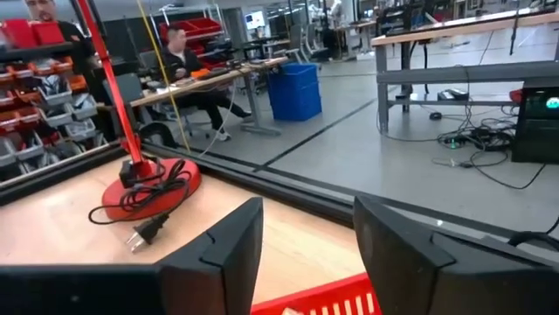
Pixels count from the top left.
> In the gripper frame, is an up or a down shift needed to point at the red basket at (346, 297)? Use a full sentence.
For pointing at the red basket at (346, 297), the required vertical shift in the tool frame is down.
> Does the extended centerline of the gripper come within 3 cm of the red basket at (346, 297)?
no
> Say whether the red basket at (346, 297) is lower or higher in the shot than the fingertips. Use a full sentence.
The red basket at (346, 297) is lower in the shot.
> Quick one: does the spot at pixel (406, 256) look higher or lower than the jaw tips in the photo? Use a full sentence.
The spot at pixel (406, 256) is lower in the photo.
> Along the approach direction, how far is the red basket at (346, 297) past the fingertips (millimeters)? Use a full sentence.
Projected onto the approach axis, the distance from the fingertips to the red basket at (346, 297) comes to 30 mm.
